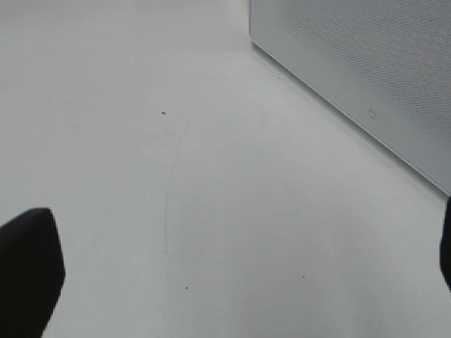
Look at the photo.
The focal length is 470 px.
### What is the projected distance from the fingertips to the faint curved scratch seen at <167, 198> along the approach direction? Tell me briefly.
26.5cm or so.

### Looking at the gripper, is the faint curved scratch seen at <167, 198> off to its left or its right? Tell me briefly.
Easy: left.

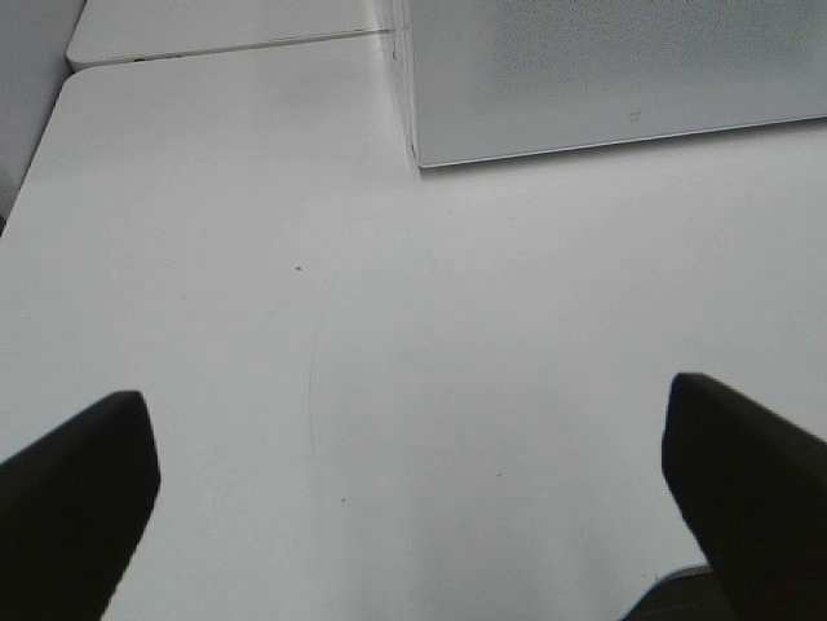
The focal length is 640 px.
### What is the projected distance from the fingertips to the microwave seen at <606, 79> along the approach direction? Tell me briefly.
39.3cm or so.

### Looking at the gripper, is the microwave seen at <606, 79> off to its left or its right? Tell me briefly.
Easy: right.

